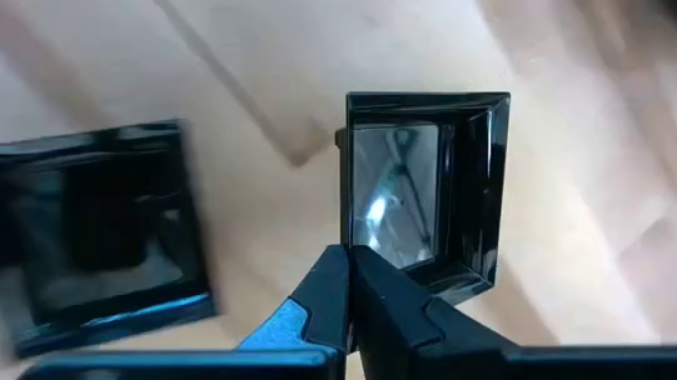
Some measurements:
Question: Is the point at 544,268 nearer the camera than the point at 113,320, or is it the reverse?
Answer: Looks like the point at 113,320.

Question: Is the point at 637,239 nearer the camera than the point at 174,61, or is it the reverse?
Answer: Looks like the point at 174,61.

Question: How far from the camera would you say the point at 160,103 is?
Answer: Roughly 0.124 m from the viewpoint.

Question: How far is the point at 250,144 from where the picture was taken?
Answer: Close to 0.135 m.

